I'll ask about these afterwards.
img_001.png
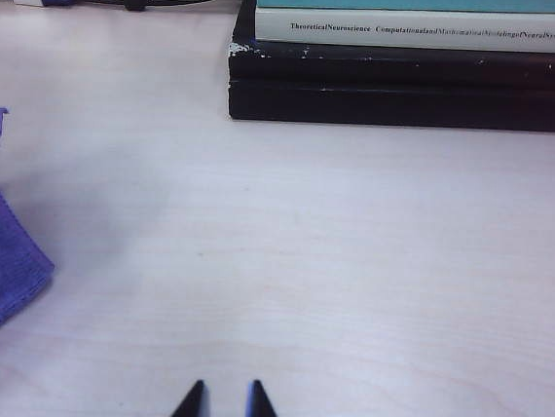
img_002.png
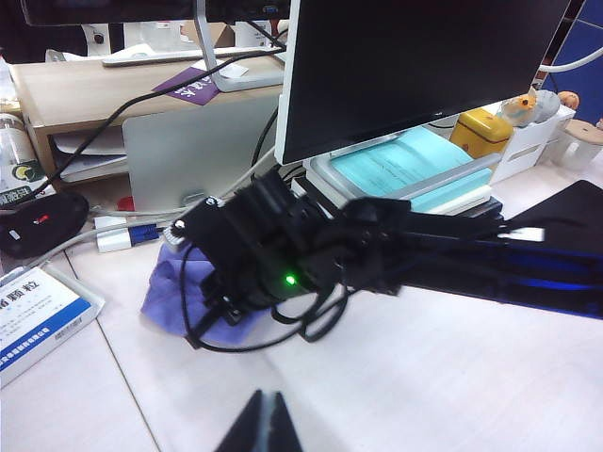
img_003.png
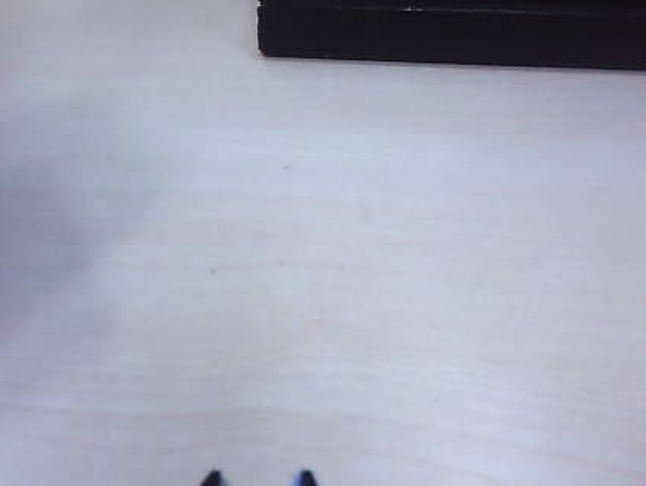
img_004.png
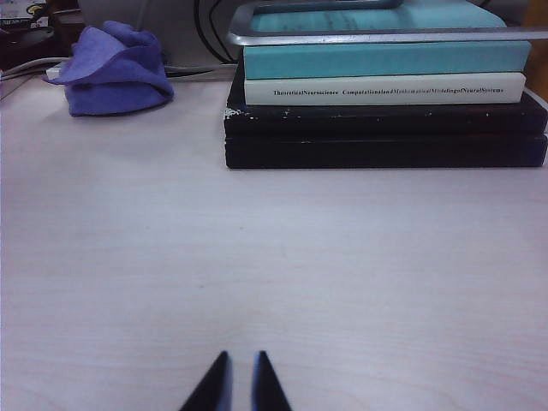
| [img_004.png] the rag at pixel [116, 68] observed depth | 44.2 centimetres |
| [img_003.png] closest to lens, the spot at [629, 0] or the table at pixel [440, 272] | the table at pixel [440, 272] |
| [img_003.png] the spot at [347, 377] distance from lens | 22.0 centimetres |
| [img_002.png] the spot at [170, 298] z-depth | 48.7 centimetres |
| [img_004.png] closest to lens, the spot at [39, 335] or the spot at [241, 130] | the spot at [39, 335] |
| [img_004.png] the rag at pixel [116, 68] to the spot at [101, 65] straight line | 1.6 centimetres |
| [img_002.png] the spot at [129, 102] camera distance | 59.6 centimetres |
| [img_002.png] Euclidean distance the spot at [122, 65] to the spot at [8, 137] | 20.6 centimetres |
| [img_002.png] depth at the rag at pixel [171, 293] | 48.9 centimetres |
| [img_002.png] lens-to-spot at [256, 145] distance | 66.3 centimetres |
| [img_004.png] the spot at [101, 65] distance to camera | 43.9 centimetres |
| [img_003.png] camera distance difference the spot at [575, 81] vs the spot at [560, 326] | 10.0 centimetres |
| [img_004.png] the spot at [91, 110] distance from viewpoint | 45.5 centimetres |
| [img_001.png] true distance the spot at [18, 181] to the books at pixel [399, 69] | 27.6 centimetres |
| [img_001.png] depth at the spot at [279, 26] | 33.5 centimetres |
